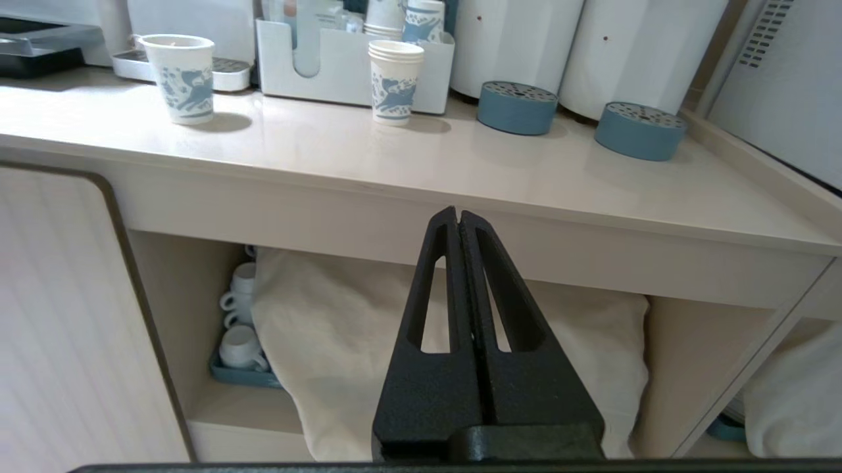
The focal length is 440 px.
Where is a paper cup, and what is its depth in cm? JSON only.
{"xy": [428, 22], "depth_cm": 61.2}
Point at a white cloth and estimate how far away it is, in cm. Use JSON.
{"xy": [329, 297], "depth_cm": 75.4}
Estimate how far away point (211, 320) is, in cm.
76.8
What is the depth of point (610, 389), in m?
0.755
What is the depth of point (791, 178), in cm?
55.3
